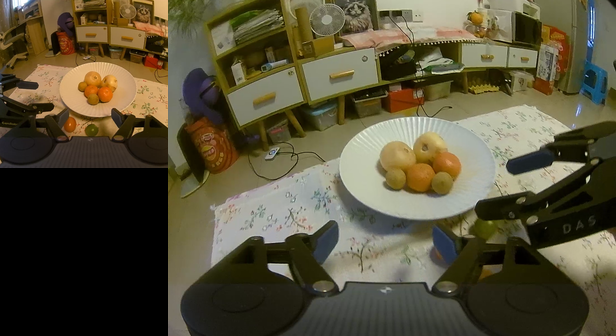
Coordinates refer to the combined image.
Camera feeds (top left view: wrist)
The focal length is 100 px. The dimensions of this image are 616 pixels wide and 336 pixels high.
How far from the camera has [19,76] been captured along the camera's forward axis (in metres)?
1.112

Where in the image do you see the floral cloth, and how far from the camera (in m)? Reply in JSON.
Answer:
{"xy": [161, 103], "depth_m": 0.208}

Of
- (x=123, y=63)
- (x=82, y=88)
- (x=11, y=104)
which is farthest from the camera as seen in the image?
(x=123, y=63)

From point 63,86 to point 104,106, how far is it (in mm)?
123

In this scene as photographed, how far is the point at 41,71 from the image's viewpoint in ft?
1.364

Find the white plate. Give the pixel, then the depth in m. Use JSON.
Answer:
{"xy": [71, 92], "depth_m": 0.260}

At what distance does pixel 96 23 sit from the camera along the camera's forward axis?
883 millimetres

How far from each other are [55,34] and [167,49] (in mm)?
1394

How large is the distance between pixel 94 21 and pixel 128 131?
110.4cm

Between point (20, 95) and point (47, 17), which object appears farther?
point (47, 17)

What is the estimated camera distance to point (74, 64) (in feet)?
3.568

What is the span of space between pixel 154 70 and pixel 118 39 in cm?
52.3

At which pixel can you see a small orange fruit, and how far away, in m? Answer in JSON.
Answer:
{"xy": [70, 124], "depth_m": 0.193}

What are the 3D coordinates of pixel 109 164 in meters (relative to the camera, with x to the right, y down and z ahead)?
(0.011, 0.039, 0.033)

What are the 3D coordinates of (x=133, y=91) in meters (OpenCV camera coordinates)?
(0.125, 0.017, 0.220)

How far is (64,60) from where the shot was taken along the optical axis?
3.969ft

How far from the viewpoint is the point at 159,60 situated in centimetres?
78.0

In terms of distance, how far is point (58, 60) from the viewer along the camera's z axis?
1.240 meters

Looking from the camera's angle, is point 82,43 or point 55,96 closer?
point 55,96

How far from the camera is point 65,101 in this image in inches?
8.76

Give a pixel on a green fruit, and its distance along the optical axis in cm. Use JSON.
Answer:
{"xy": [91, 129], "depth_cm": 18.2}
